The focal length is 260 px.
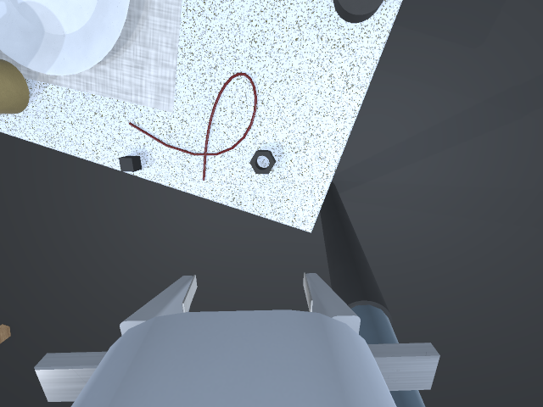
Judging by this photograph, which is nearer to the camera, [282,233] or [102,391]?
[102,391]

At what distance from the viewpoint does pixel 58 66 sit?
1.176 feet

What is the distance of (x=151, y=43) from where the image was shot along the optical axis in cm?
35.0

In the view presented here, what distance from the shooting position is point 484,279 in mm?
1262

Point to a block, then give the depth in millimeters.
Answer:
(130,164), 389 millimeters

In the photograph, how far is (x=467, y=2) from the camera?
0.929m

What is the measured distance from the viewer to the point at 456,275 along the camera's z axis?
1.273 meters

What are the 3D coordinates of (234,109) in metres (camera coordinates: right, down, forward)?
(-0.052, -0.133, 0.365)

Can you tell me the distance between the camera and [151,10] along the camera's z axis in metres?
0.337

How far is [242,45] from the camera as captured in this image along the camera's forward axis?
33.7 centimetres

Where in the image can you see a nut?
(255, 164)

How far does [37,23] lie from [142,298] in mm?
1546

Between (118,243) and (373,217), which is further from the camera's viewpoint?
(118,243)

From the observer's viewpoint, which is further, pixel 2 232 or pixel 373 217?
pixel 2 232

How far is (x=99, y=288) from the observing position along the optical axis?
1.593m

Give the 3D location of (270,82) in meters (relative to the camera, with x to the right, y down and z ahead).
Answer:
(-0.002, -0.164, 0.347)

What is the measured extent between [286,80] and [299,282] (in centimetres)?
122.1

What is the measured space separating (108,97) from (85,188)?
4.105 ft

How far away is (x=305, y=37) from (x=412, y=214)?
3.629 feet
